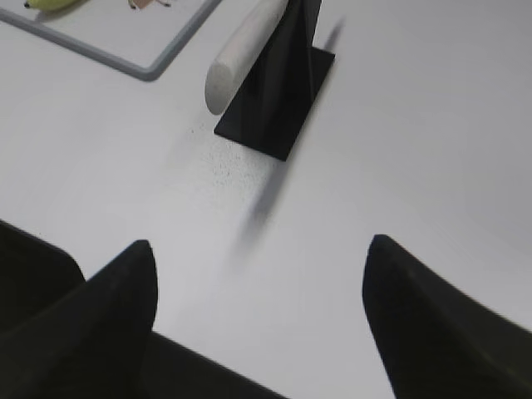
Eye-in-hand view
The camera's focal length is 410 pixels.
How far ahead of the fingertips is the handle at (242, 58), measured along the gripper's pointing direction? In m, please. 0.166 metres
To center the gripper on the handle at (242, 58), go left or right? left
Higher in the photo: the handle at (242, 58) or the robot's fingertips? the handle at (242, 58)
